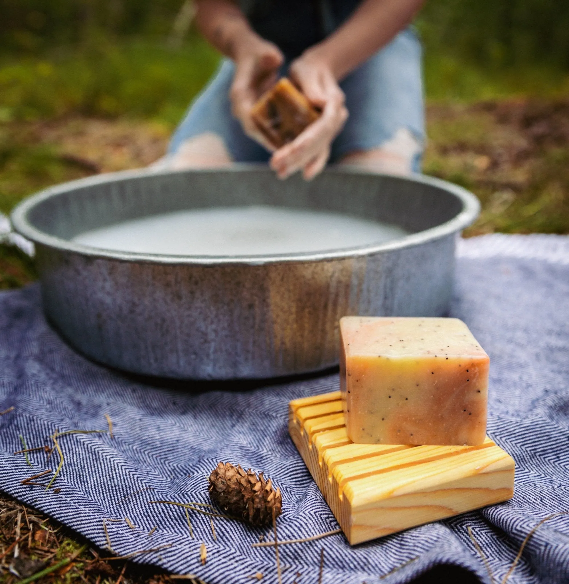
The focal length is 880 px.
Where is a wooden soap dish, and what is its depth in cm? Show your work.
Pixel: (392, 473)
Opposite edges: (299, 451), (509, 498)
Span in pixels = sqrt((509 - 299)^2 + (498 - 451)^2) = 215 px
True span ≈ 10.7 cm
Distance = focal length * true span / span in pixels = 880 * 10.7 / 215 = 43.8 cm
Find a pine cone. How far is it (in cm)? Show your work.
Pixel: (244, 494)
Opposite edges: (210, 475), (279, 514)
Span in pixels = sqrt((279 - 210)^2 + (514 - 475)^2) = 79 px
True span ≈ 4.0 cm
Distance = focal length * true span / span in pixels = 880 * 4.0 / 79 = 44.6 cm
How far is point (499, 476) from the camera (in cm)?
44.1
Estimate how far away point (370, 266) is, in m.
0.52
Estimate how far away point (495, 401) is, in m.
0.52
